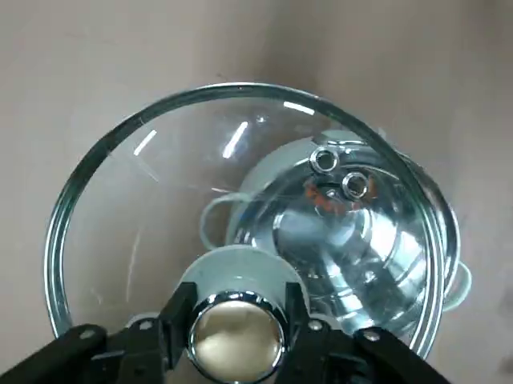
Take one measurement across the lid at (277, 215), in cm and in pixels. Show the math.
Actual span ≈ 22.0 cm
Opposite edges: (56, 203), (437, 225)
Span in the image = √((437 − 56)² + (225 − 203)²) = 382 px
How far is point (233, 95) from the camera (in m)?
0.191
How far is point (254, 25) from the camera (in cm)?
38.3
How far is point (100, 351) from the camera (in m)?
0.099
